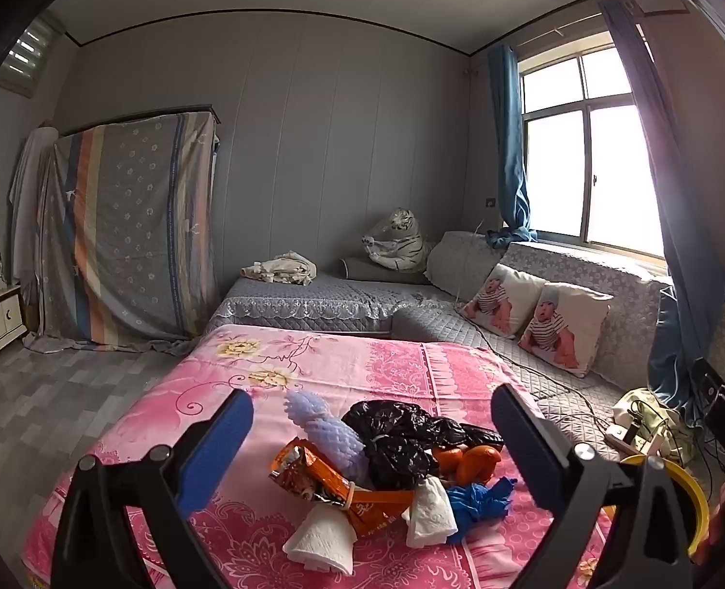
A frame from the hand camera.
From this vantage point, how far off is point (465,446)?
about 0.35 m
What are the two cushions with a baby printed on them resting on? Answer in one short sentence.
They are resting on the grey quilted sofa below the window.
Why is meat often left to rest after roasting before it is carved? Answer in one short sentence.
Resting helps the meat keep more of its juices when it is cut.
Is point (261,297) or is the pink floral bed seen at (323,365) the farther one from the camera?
point (261,297)
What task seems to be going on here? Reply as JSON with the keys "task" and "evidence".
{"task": "probably picking up or sorting the pile of loose items", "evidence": "gripper jaws are positioned around a pile of wrappers, crumpled bags and tissue-like pieces"}
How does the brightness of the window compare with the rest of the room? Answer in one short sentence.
The window is overexposed to white, while the rest of the room is much dimmer.
